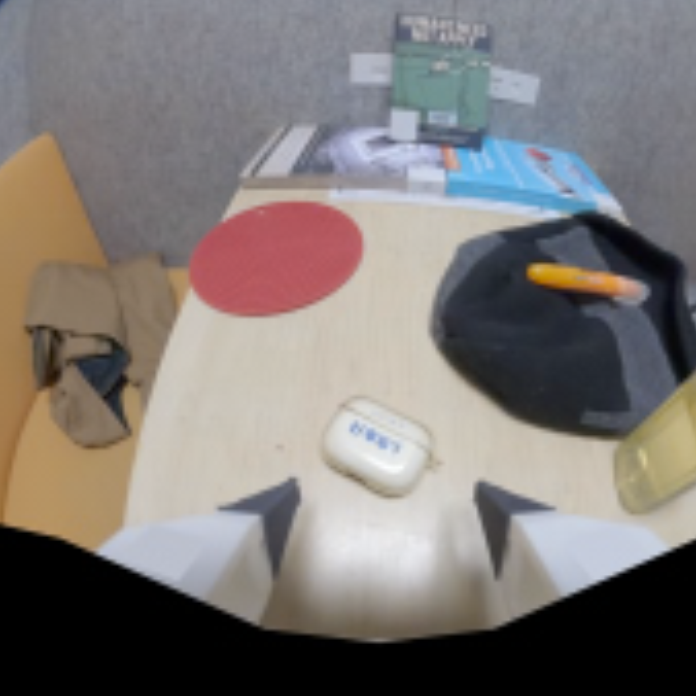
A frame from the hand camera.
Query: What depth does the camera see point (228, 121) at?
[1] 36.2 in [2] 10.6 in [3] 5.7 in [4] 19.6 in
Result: 4
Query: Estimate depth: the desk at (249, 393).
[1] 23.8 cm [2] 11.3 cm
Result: 1
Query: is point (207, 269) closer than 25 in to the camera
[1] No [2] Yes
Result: 2
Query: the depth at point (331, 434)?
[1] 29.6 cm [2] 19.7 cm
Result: 2
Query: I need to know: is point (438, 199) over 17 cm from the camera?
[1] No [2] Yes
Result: 2
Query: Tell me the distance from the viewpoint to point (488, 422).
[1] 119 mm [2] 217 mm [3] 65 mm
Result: 2
